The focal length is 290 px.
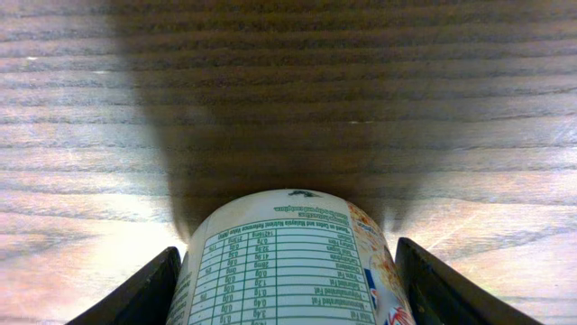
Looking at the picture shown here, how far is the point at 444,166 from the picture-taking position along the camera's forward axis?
0.269 feet

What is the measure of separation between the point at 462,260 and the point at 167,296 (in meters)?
0.107

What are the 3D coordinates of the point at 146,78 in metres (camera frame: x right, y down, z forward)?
(-0.031, -0.019, 0.065)

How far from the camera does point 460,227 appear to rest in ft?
0.328

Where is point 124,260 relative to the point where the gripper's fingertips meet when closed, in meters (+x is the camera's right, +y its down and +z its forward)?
(-0.061, 0.003, 0.016)

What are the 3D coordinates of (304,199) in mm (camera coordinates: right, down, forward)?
(5, 10, 79)

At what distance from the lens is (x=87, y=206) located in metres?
0.092

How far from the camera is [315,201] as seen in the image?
78mm

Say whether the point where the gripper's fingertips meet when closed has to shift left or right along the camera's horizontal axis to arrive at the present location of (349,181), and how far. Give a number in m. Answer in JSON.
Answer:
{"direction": "right", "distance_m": 0.019}

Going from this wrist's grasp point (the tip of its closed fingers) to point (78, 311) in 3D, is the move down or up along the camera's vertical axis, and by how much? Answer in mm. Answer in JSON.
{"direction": "down", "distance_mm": 36}

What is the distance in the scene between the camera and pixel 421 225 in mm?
99

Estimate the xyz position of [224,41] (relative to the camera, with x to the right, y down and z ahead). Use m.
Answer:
(-0.013, -0.025, 0.061)

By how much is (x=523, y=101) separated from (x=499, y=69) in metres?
0.012

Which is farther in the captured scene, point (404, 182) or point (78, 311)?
point (78, 311)

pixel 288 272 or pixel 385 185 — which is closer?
pixel 288 272

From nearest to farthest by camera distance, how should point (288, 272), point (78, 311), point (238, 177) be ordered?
point (288, 272) → point (238, 177) → point (78, 311)

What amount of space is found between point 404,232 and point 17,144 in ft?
0.389

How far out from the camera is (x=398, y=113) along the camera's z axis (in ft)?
0.235

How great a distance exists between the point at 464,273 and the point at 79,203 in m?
0.144

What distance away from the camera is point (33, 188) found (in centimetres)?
8.7

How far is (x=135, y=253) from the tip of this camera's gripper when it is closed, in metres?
0.057

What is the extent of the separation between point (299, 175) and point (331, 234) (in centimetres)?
2.1

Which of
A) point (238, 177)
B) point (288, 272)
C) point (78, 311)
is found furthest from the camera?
point (78, 311)

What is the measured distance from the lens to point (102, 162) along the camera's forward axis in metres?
0.080

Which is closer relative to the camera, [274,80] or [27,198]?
[274,80]

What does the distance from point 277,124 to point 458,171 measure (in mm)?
54

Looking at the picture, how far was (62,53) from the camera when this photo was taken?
0.203 feet
